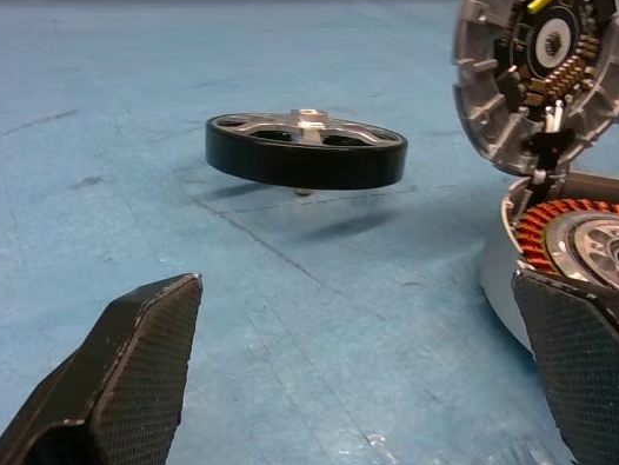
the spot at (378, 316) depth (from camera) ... 0.158 meters.
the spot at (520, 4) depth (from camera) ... 0.154 meters.
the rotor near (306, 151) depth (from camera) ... 0.168 meters.
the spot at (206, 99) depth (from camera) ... 0.300 meters.
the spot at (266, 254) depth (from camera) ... 0.179 meters.
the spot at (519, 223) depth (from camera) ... 0.169 meters.
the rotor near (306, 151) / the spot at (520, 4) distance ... 0.087 meters.
